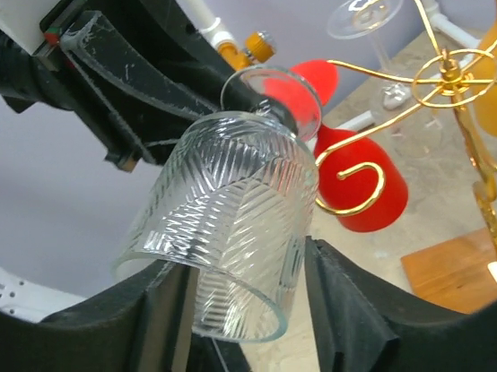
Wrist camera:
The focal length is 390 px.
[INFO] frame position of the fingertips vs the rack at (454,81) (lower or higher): lower
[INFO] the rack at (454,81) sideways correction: right: 5.5 inches
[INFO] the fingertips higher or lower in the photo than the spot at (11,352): higher
